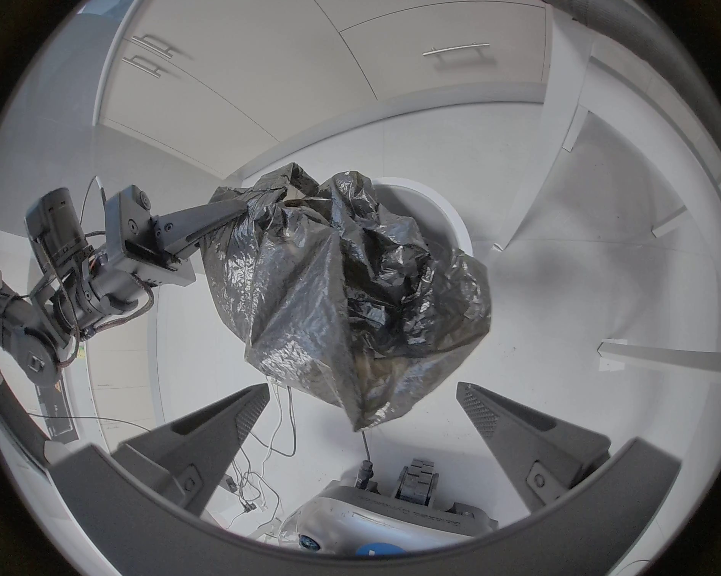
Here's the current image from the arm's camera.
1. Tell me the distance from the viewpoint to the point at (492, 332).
350 millimetres
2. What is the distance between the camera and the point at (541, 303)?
308 millimetres
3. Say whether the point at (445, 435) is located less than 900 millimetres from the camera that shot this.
yes
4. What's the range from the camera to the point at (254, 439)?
604 millimetres
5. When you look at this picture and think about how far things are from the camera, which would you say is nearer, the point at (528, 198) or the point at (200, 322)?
the point at (528, 198)
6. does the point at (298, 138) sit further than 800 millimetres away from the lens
no
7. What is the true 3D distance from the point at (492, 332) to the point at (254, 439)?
884 millimetres
